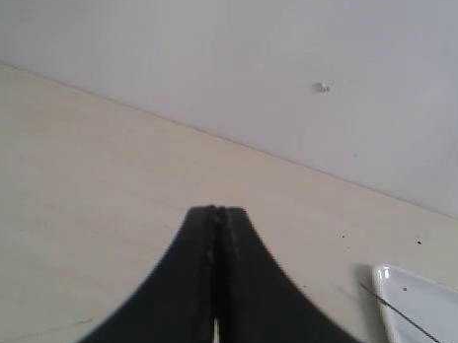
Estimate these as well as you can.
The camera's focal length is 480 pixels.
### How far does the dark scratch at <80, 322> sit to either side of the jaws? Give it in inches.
left by 3.9 in

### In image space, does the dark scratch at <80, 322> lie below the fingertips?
yes

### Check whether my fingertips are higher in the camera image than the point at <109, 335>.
yes

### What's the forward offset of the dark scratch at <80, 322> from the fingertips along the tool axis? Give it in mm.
176 mm

